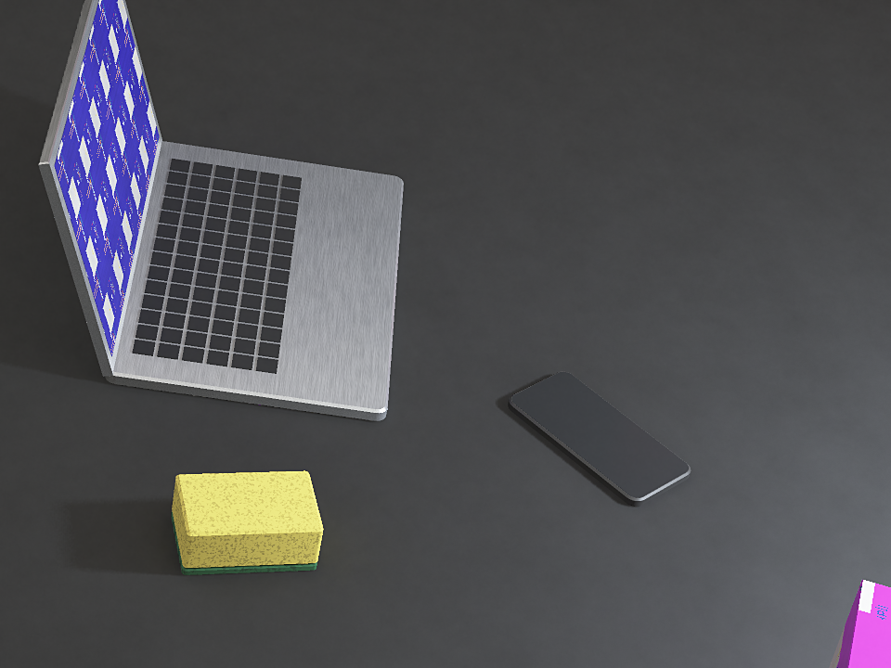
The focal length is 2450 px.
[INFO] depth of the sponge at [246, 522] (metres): 1.70
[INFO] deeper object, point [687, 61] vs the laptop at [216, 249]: point [687, 61]
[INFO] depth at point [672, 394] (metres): 1.95
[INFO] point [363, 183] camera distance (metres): 2.09
